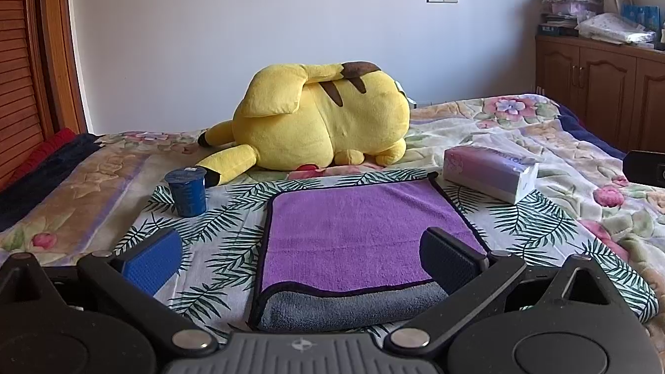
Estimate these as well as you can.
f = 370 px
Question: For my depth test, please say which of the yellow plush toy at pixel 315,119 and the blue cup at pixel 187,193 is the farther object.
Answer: the yellow plush toy

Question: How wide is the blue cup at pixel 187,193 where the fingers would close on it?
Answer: approx. 2.1 inches

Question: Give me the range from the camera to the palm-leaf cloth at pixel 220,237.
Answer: approx. 18.8 inches

